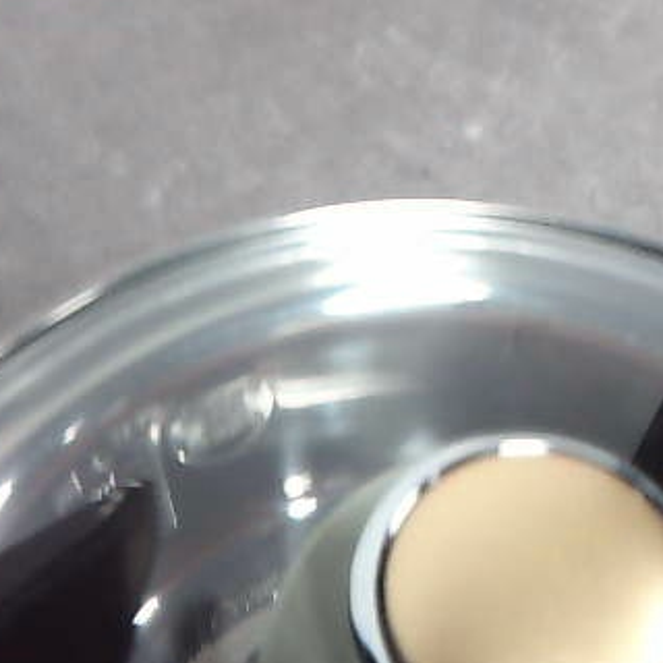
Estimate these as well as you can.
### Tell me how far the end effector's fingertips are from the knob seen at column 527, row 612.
0.9 inches

